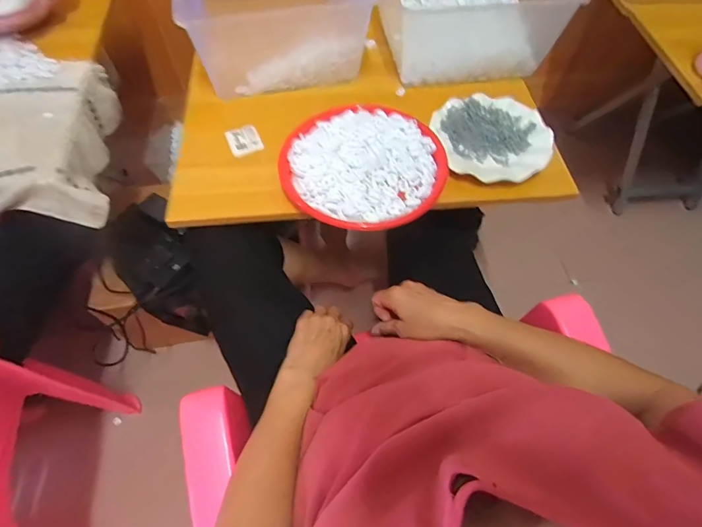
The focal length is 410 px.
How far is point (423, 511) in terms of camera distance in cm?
25.5

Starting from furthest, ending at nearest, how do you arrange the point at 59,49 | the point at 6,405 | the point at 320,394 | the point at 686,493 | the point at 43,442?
the point at 43,442
the point at 59,49
the point at 6,405
the point at 320,394
the point at 686,493

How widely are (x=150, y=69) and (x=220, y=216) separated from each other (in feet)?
2.469

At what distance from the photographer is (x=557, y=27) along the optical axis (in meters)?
0.611

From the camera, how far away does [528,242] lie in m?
1.025

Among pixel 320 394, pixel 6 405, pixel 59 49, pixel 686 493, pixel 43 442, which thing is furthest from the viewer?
pixel 43 442

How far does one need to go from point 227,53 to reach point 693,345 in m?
1.325

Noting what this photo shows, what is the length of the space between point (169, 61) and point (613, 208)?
48.55 inches

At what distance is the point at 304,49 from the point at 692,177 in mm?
1089

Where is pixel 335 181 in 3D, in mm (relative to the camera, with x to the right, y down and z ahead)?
(-21, -111, 551)

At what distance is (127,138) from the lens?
1143 mm

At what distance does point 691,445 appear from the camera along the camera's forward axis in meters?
0.261

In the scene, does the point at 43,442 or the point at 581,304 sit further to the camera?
the point at 43,442

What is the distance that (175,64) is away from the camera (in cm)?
107.9

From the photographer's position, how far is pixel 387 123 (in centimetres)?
59.7

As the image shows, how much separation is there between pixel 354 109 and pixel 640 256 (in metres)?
0.917

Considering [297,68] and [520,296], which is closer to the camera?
[297,68]

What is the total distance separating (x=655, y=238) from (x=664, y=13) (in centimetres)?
54.2

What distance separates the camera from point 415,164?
1.901ft

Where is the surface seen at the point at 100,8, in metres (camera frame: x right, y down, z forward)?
(-0.515, -0.523, 0.835)

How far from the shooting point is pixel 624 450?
25.3 cm

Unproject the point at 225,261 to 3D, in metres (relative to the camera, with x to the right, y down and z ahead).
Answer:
(-0.194, -0.004, 0.628)
